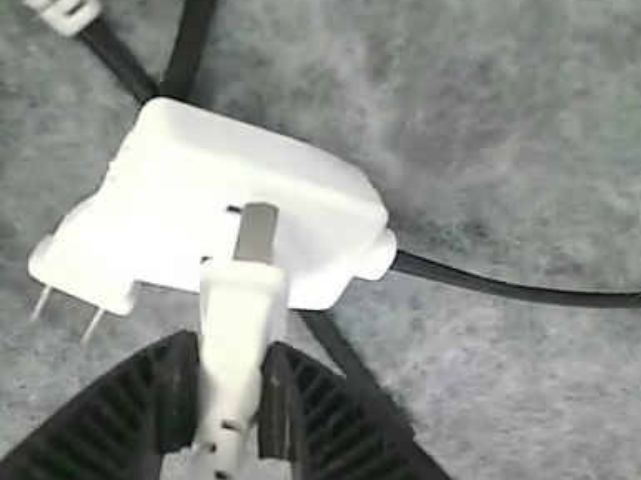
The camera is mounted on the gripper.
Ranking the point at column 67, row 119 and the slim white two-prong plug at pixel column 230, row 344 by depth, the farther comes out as the point at column 67, row 119.
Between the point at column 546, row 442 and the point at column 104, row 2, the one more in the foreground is the point at column 104, row 2.
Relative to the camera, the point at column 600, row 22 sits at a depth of 5.7 inches.
